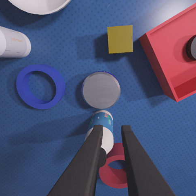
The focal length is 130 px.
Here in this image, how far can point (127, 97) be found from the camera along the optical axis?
1.038 feet

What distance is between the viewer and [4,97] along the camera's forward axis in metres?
0.347

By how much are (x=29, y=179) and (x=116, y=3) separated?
20.63 inches

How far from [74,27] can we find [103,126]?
8.48 inches

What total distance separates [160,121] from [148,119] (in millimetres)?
32

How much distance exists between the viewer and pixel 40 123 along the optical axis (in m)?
0.359

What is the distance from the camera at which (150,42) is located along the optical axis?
222mm

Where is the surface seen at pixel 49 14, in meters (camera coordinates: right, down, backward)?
(-0.099, -0.172, -0.283)

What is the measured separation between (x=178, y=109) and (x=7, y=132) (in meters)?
0.451

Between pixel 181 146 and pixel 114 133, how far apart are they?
18.8 cm

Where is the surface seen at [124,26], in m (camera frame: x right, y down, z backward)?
(0.049, -0.129, -0.234)

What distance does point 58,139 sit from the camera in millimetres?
368

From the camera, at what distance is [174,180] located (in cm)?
37.5

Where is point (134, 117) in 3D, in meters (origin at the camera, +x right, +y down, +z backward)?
(0.095, 0.050, -0.330)

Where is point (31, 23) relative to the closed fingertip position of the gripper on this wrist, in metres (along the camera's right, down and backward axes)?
(-0.150, -0.183, -0.186)

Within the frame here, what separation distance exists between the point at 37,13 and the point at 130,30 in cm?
16.6

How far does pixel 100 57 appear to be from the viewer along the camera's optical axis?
0.973 feet

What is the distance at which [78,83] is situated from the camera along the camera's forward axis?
319mm

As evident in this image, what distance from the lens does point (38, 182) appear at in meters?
0.417
